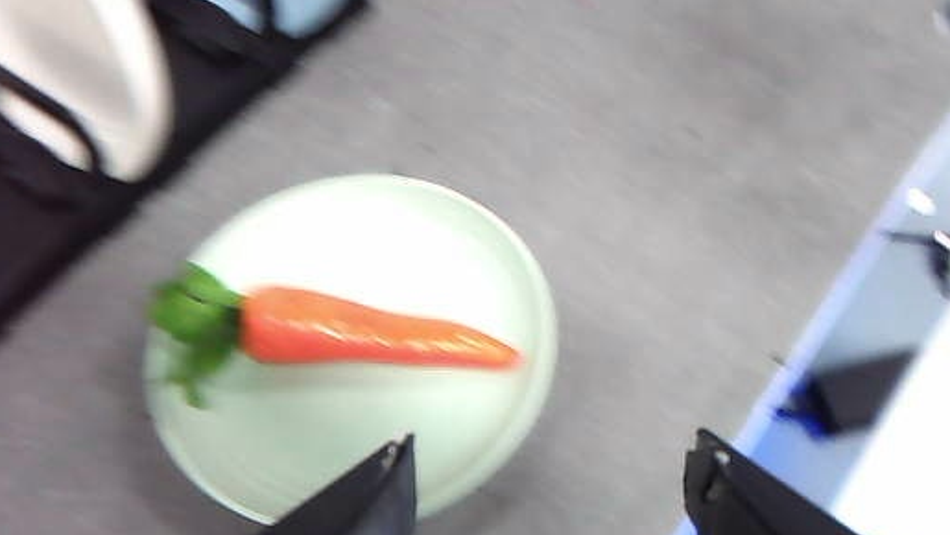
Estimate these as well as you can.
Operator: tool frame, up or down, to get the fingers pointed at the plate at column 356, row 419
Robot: down
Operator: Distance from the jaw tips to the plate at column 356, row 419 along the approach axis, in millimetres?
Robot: 266
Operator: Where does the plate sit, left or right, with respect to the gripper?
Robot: left
